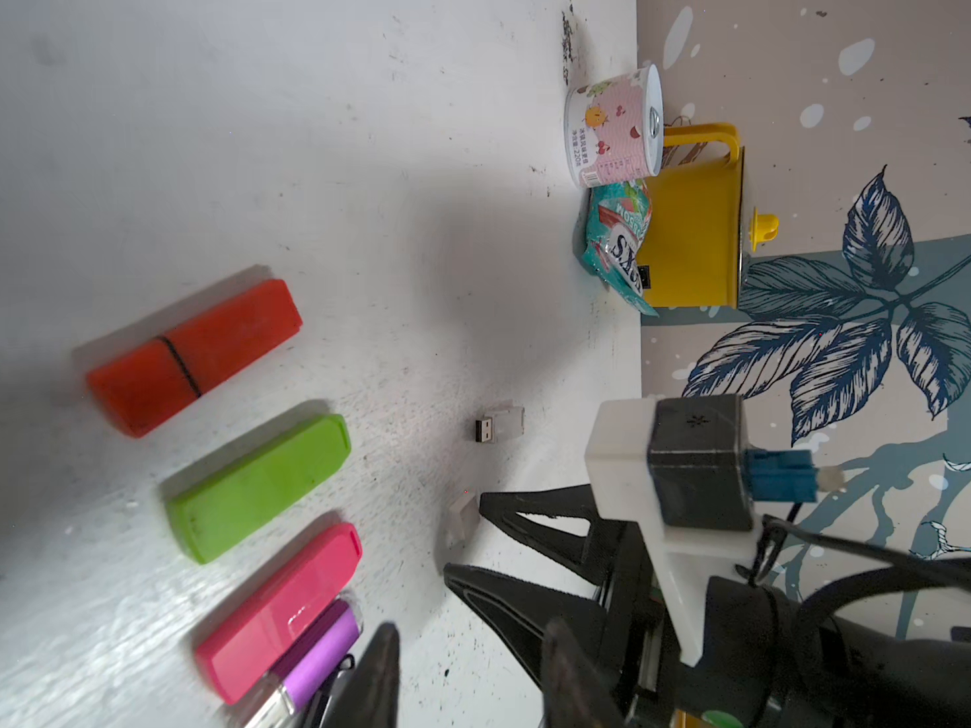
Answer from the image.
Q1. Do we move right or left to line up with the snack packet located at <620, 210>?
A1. right

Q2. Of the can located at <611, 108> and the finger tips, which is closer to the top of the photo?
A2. the can located at <611, 108>

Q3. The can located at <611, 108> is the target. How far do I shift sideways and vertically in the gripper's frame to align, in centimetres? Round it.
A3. 11 cm right; 11 cm up

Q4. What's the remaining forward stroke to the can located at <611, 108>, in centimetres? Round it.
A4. 33 cm

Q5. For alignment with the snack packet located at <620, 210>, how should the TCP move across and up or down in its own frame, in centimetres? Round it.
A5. 14 cm right; 4 cm up

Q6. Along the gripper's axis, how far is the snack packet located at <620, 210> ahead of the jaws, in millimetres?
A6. 366 mm

